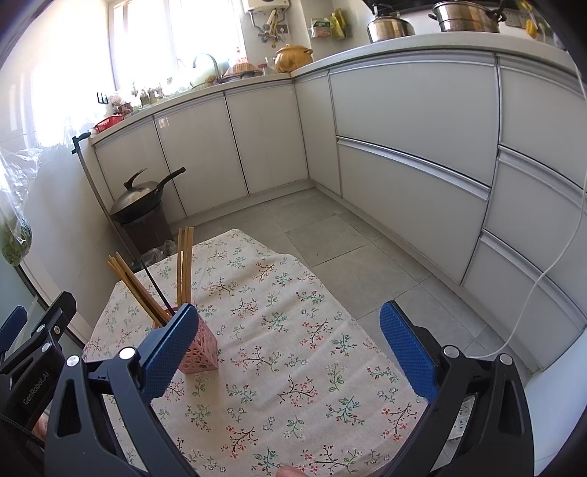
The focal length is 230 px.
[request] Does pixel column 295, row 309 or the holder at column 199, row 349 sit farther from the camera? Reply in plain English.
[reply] Out of pixel column 295, row 309 and the holder at column 199, row 349, the one further from the camera is pixel column 295, row 309.
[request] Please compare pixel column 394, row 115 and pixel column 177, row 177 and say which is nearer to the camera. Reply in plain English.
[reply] In the comparison between pixel column 394, row 115 and pixel column 177, row 177, the closer to the camera is pixel column 394, row 115.
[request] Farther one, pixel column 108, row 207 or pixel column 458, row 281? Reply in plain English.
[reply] Ranking pixel column 108, row 207 and pixel column 458, row 281 by depth, the farther comes out as pixel column 108, row 207.
